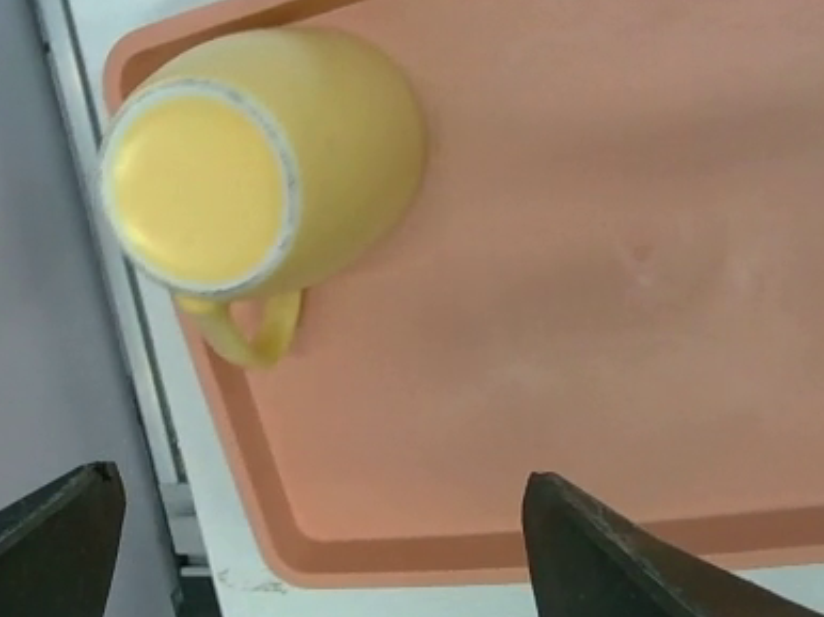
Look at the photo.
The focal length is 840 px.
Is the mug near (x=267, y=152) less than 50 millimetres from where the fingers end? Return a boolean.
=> False
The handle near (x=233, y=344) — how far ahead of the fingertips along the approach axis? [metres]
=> 0.100 metres.
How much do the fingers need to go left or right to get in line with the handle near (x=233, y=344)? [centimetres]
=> Left 3.2 centimetres.
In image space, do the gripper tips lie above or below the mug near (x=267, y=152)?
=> Below.
